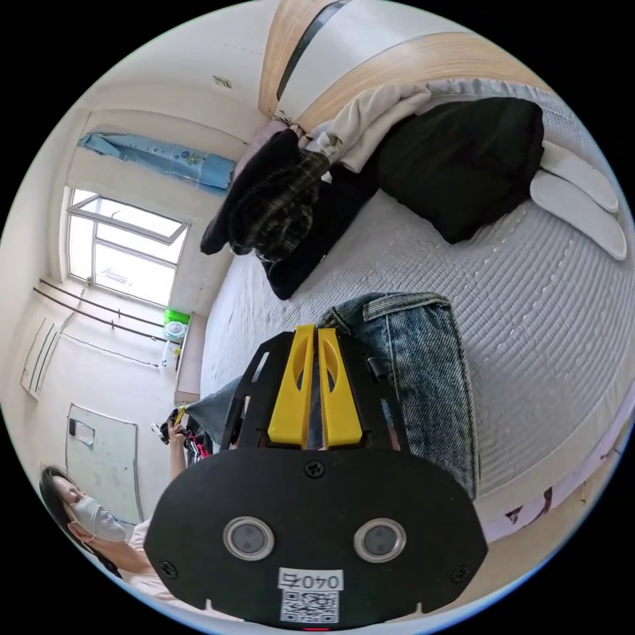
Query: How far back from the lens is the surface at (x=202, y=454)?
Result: 81.4 centimetres
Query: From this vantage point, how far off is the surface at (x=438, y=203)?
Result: 16.7 centimetres
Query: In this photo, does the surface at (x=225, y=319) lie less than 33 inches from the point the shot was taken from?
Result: no
